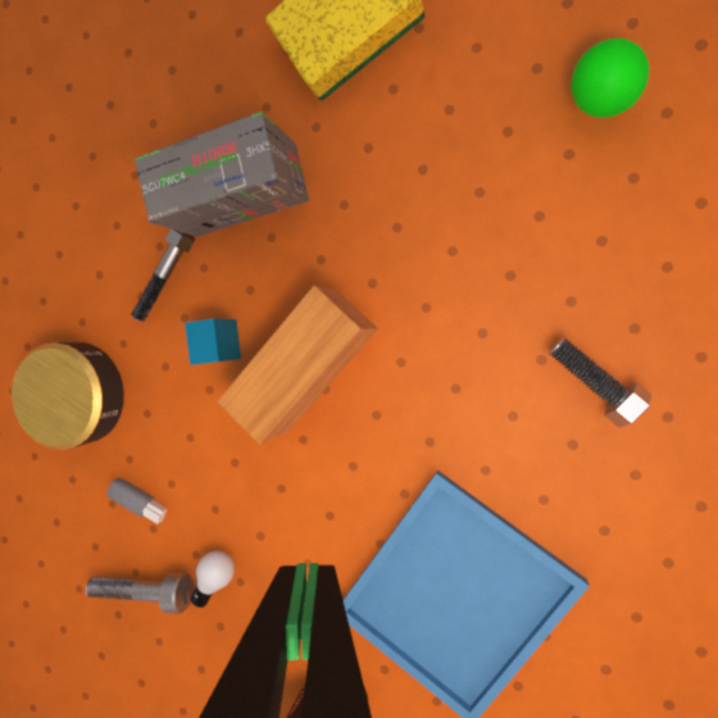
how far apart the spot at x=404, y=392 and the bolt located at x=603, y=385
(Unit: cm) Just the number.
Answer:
13.1
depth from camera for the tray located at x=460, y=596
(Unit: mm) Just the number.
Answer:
383
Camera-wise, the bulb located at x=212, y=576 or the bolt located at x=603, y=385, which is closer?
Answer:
bolt
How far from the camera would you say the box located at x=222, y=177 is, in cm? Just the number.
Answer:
34.5
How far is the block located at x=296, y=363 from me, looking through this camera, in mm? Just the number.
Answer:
350
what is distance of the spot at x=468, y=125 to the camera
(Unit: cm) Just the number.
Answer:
36.7
